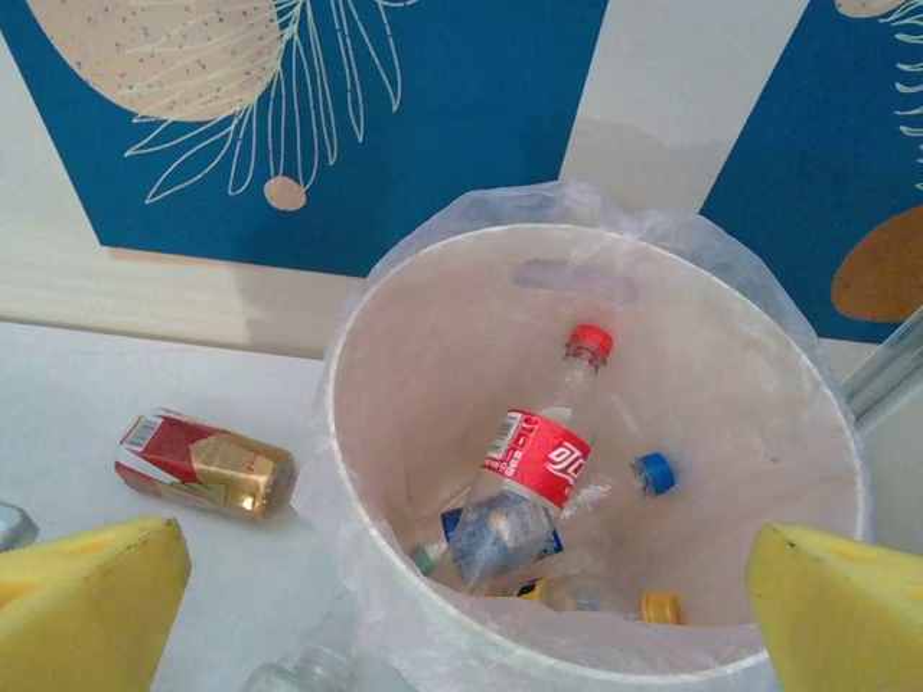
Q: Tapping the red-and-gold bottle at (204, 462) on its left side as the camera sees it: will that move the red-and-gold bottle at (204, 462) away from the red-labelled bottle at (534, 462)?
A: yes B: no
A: B
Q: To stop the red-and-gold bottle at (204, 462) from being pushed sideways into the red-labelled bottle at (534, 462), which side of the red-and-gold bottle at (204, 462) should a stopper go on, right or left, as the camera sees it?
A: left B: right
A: B
